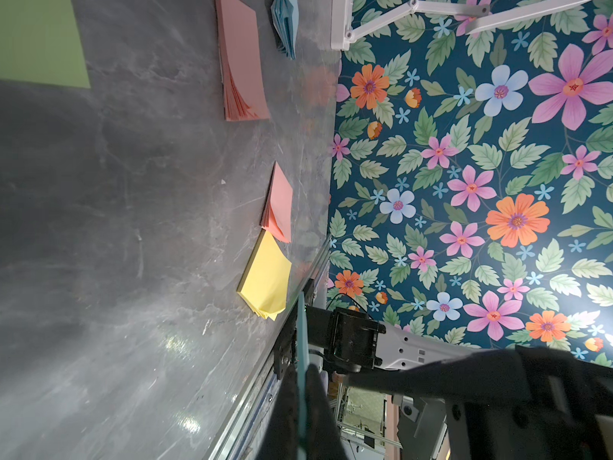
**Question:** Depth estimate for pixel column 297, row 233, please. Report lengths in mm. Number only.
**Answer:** 426

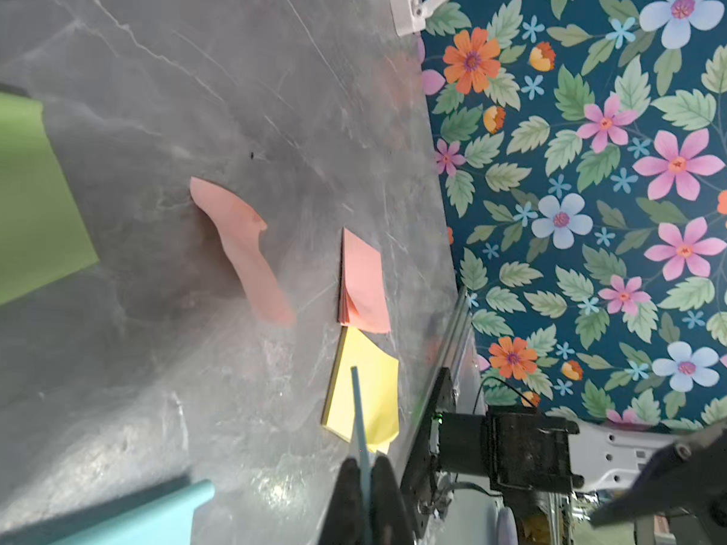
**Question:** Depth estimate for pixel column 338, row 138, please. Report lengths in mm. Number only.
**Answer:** 340

